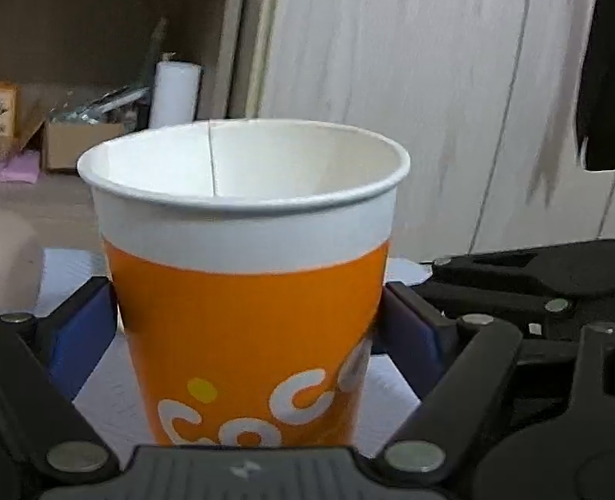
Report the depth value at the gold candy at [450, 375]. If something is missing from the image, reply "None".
None
What is the distance between the camera and the orange paper cup at [246, 306]? If something is missing from the image, reply "None".
Estimated at 4.3 inches.
